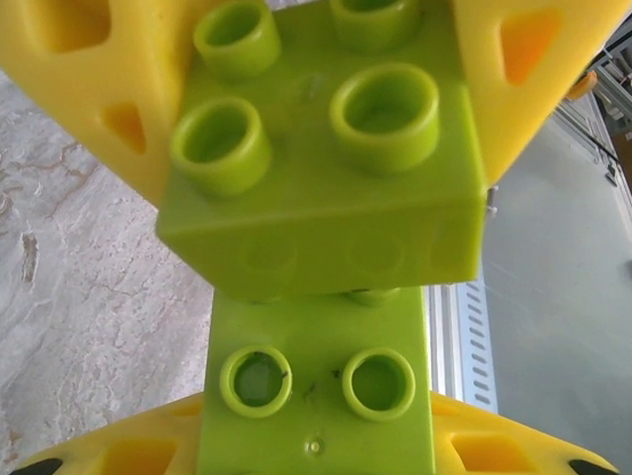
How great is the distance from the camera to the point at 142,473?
69 millimetres

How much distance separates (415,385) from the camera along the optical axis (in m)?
0.06

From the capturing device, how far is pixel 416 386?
0.202ft

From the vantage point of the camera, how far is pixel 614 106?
3.648 feet

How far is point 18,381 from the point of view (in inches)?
7.08

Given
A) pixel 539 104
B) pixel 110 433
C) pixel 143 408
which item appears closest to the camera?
pixel 539 104

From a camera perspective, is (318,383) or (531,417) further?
(531,417)

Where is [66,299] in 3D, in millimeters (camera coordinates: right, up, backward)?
(-116, -29, -204)

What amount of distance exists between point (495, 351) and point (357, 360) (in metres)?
0.36

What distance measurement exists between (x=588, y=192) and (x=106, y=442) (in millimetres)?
779

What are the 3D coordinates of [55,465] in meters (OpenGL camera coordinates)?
(-0.036, -0.031, -0.059)

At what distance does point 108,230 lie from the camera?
0.23 meters

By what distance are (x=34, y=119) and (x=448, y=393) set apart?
315 millimetres

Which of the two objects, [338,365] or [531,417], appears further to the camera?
[531,417]

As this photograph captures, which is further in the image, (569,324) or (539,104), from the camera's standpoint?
(569,324)

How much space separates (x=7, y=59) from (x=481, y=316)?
0.39m

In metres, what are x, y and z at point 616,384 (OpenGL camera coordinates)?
(0.322, -0.157, -0.480)

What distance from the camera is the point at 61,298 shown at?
0.20 m

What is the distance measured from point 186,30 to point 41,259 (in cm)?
19.1

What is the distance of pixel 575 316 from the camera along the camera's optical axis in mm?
490

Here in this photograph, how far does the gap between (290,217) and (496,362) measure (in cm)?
38.0

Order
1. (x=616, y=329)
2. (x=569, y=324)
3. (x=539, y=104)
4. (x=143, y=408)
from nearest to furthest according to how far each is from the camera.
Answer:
(x=539, y=104) < (x=143, y=408) < (x=569, y=324) < (x=616, y=329)

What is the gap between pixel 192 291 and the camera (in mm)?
243
